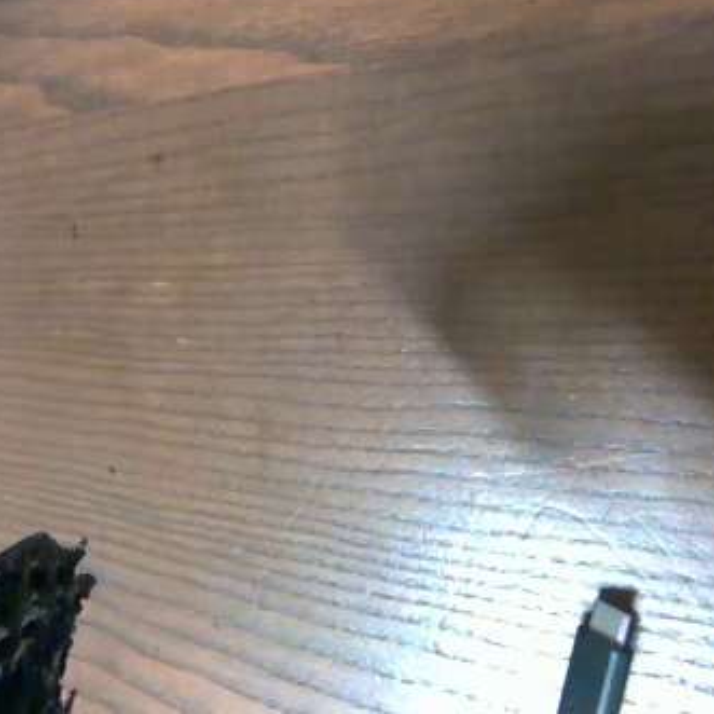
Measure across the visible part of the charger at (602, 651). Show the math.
Real size ≈ 1.2 cm
Edge pixels: (573, 645), (632, 658)
Size in the image = √((632 − 573)² + (658 − 645)²) = 60 px
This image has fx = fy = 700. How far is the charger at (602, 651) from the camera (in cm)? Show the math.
Depth = focal length × real size / size in the image = 700 × 1.2 / 60 = 14.0 cm
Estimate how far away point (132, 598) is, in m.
0.202
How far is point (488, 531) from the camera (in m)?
0.155
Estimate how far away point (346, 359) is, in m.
0.170
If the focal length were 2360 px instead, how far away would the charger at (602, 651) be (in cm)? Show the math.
Depth = focal length × real size / size in the image = 2360 × 1.2 / 60 = 47.2 cm
